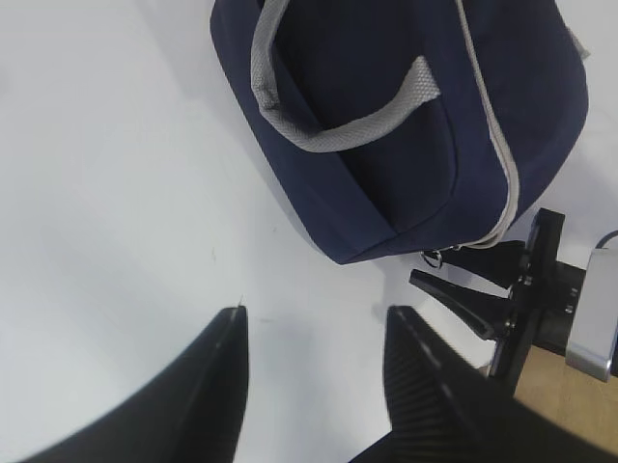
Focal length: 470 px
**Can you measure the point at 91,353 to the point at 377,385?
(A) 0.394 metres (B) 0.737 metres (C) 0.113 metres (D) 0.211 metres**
D

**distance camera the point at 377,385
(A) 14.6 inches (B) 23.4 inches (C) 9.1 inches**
A

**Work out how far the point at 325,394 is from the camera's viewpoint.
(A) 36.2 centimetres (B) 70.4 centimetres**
A

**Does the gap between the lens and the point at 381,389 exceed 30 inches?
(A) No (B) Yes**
A

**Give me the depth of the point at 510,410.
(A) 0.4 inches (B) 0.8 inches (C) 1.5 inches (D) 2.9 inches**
D

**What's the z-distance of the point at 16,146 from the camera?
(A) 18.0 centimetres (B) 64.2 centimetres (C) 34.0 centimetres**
C

